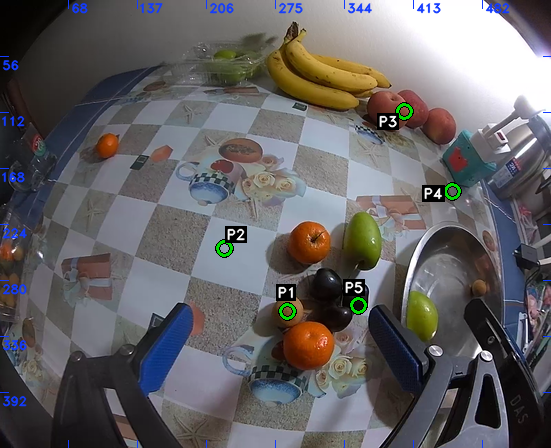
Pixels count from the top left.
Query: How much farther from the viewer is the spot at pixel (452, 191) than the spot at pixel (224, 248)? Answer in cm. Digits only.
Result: 7.3
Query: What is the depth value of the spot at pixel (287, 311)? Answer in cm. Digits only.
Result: 15.6
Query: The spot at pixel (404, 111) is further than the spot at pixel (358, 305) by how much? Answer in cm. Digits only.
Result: 8.1
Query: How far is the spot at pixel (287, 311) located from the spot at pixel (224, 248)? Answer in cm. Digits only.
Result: 8.2
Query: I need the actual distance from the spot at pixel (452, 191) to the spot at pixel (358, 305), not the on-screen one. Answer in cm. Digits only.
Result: 28.7
